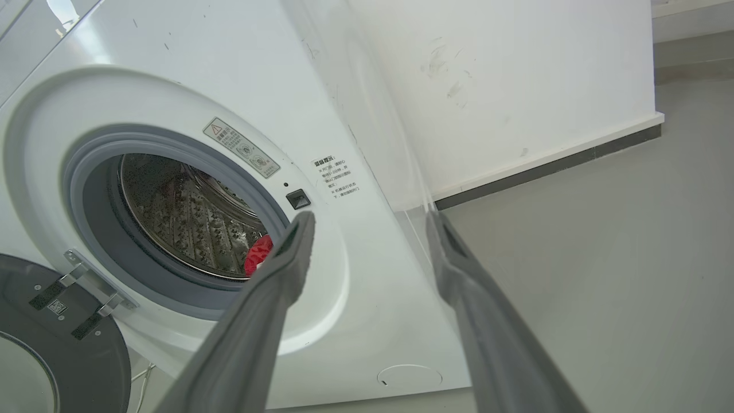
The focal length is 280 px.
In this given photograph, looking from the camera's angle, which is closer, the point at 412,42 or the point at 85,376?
the point at 85,376

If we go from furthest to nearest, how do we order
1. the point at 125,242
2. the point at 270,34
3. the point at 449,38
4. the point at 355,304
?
the point at 449,38 > the point at 125,242 > the point at 355,304 > the point at 270,34

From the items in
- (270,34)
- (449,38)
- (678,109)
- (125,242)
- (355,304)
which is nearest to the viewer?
(270,34)

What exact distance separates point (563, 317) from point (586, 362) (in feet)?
0.30

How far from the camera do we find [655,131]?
76.9cm

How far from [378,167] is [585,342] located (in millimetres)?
512

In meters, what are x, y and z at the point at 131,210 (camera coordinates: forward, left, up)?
(0.483, 0.406, -0.015)

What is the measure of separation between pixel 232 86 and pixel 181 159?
0.400 feet

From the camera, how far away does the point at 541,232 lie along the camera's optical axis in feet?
2.38

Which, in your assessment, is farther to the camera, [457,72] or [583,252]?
[457,72]

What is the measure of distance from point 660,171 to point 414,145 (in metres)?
0.64

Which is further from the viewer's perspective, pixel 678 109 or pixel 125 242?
pixel 678 109

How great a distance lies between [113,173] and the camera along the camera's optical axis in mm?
419

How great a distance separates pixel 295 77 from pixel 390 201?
15.6cm

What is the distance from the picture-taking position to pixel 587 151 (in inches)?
32.25

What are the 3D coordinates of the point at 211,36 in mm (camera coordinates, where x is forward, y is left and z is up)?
(230, 126, 136)

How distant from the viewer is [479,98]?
2.570 ft

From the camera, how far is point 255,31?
0.23 metres

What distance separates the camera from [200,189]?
784 mm

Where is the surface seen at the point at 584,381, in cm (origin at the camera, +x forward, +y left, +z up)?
(44.8, -36.3, -29.8)

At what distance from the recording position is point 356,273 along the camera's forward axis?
0.36 m

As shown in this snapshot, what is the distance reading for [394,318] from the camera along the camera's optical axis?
1.324ft

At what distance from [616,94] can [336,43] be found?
82.2cm
